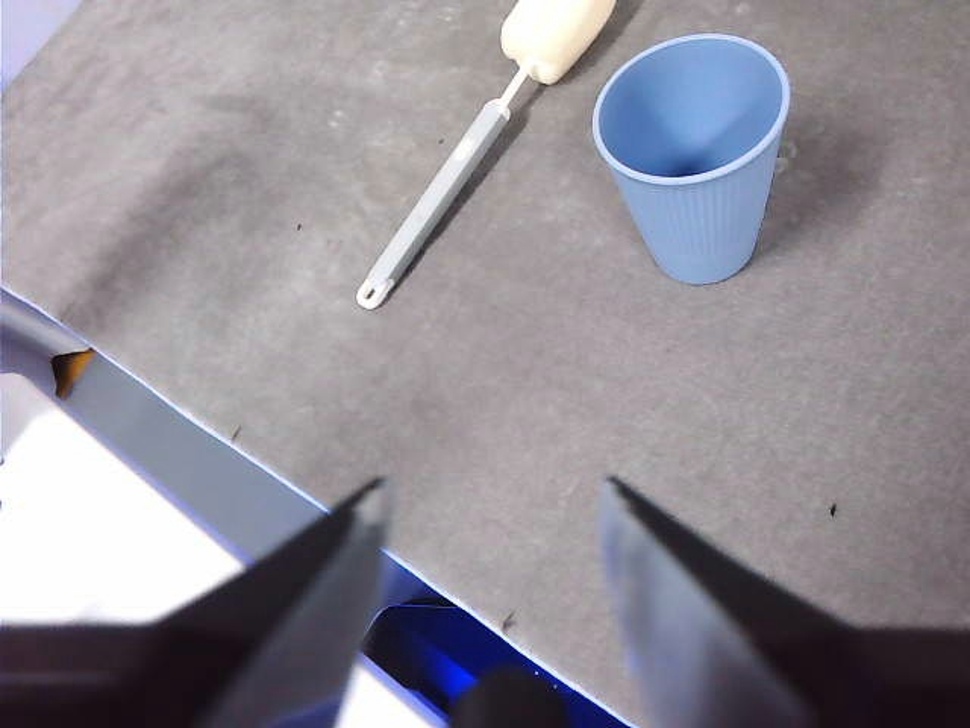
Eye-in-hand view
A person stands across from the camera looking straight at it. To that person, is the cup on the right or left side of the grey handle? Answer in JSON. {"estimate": "left"}
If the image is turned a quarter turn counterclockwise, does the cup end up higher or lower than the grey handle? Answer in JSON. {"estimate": "higher"}
